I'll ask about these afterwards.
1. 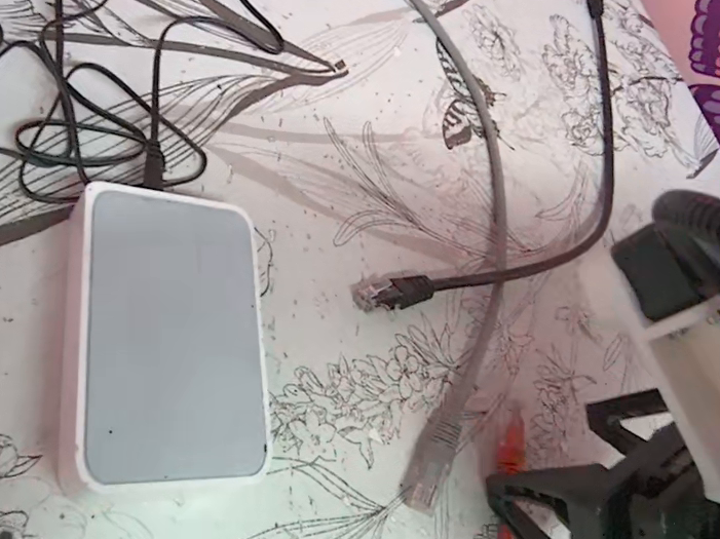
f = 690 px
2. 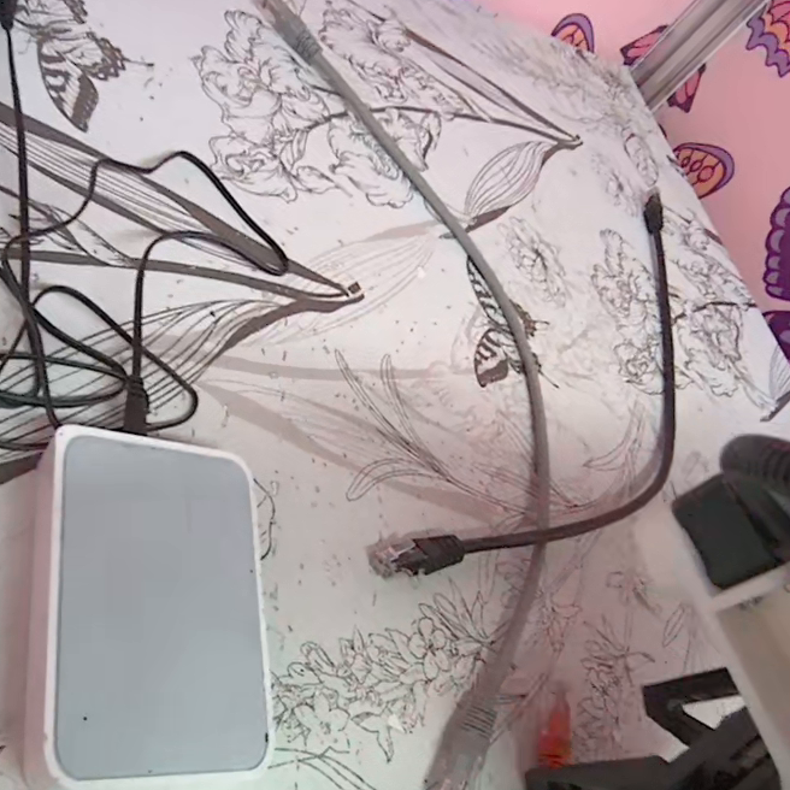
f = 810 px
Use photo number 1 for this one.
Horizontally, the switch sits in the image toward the left.
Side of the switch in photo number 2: left.
